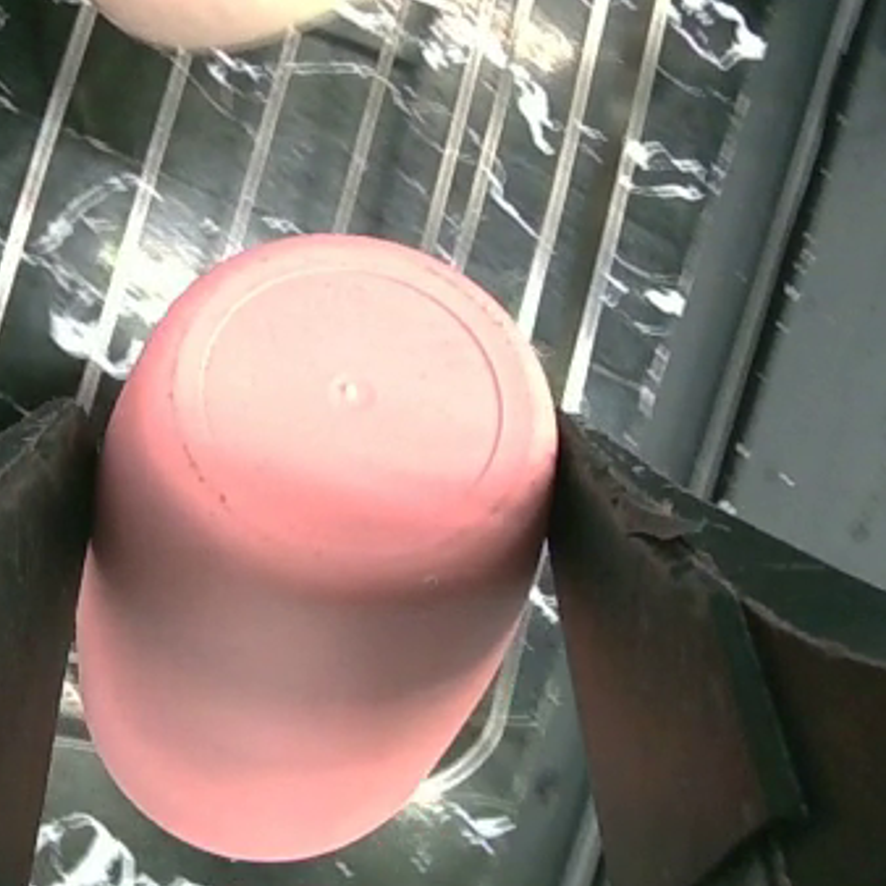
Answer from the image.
- Would you mind estimating how wide the salmon-pink cup near (331, 533) is? Give it in mm. No need to be exact.
- 55 mm.
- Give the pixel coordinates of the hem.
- Not found.
